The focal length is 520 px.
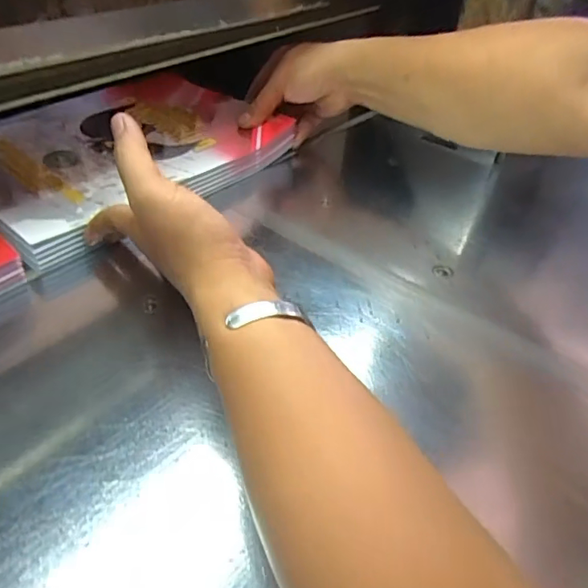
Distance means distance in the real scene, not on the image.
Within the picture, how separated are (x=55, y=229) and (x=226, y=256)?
176 mm

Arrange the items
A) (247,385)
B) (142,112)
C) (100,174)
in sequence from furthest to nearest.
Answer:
1. (142,112)
2. (100,174)
3. (247,385)

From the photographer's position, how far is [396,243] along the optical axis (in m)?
0.670

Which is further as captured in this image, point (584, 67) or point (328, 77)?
point (328, 77)

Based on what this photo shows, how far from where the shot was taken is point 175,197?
0.971 ft

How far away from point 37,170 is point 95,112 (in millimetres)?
123

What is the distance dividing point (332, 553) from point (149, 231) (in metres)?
0.196

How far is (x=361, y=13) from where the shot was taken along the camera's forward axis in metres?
0.574

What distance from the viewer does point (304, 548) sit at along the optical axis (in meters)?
0.183

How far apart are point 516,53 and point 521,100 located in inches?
1.47

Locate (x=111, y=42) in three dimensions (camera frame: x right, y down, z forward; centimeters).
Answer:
(-12.7, -17.4, 35.8)

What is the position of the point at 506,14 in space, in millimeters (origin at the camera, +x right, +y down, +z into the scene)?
(216, -285, 555)

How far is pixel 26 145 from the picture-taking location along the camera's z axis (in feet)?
1.594

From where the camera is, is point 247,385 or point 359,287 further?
point 359,287

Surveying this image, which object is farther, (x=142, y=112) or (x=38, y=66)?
(x=142, y=112)

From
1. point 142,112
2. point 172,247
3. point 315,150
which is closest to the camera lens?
point 172,247

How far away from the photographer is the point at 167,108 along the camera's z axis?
572 millimetres

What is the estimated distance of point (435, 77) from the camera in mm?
444

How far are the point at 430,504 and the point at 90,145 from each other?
447 mm

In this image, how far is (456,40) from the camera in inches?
17.28

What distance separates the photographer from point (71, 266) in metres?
0.413

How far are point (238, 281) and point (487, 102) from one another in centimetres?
26.0

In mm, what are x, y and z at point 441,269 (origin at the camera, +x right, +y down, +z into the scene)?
(119, -20, 435)
